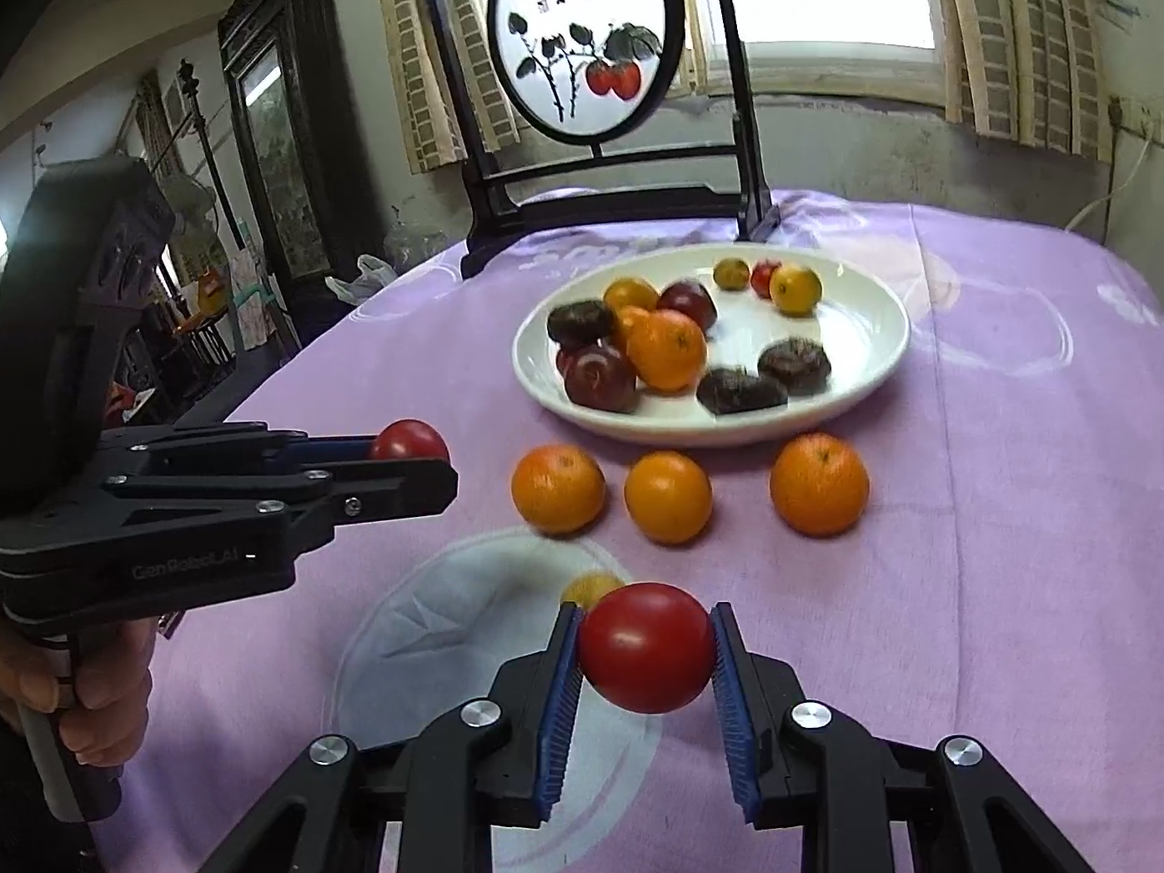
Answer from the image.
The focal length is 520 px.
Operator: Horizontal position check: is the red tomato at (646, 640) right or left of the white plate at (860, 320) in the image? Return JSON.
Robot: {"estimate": "left"}
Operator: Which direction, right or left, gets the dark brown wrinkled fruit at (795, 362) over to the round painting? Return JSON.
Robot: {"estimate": "left"}
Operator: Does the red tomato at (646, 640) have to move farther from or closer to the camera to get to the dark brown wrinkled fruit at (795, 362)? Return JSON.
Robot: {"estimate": "farther"}
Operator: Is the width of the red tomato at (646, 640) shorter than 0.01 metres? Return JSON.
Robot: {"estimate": false}
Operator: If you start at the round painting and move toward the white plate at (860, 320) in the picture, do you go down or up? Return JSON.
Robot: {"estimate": "down"}
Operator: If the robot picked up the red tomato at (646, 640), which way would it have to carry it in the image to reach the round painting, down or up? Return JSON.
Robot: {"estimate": "up"}
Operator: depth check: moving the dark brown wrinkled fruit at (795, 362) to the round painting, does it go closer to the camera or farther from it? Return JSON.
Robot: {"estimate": "farther"}
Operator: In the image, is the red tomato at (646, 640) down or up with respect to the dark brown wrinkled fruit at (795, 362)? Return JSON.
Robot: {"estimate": "down"}
